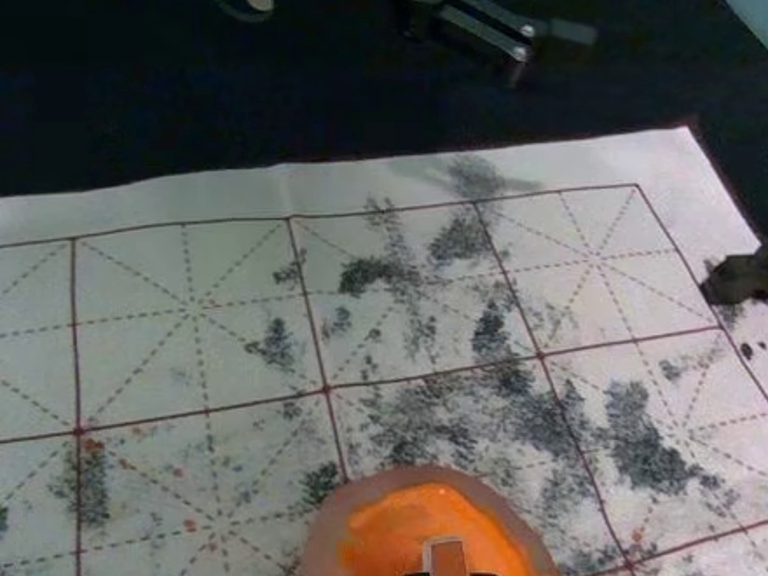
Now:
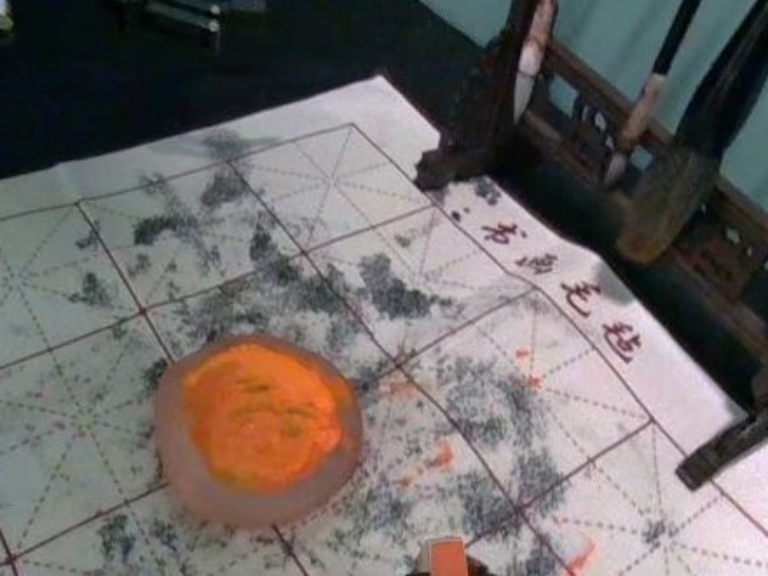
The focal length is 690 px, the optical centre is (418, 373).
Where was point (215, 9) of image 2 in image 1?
[527, 31]
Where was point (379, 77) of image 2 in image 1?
[684, 129]
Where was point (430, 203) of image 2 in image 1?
[715, 323]
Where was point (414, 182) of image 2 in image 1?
[701, 288]
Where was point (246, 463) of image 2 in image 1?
out of view
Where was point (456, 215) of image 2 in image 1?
[747, 349]
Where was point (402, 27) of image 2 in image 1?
[724, 63]
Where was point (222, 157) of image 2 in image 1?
[468, 196]
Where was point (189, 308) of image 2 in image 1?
[382, 399]
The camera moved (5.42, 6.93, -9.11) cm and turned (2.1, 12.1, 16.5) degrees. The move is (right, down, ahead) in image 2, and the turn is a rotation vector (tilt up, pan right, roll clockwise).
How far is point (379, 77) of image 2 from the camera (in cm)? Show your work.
Match in image 1: (684, 129)
Lens distortion: small
Corrected for the turn = (684, 129) rotated by (-2.1, -12.1, -16.5) degrees = (456, 126)
Shift in x = 456 - 379 = 77 px
Pixels from centre = 456 - 418 = 38 px
Depth = (focal length · move right - pixels from centre · move ahead) / shift = (690 · 5.42 - 38 · (-9.11)) / 77 = (3739.8 - (-346.18)) / 77 = 4085.98 / 77 = 53.1 cm
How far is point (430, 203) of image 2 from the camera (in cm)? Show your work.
Match in image 1: (715, 323)
Lens distortion: small
Corrected for the turn = (715, 323) rotated by (-2.1, -12.1, -16.5) degrees = (535, 294)
Shift in x = 535 - 430 = 105 px
Pixels from centre = 535 - 418 = 117 px
Depth = (focal length · move right - pixels from centre · move ahead) / shift = (690 · 5.42 - 117 · (-9.11)) / 105 = (3739.8 - (-1065.87)) / 105 = 4805.67 / 105 = 45.8 cm
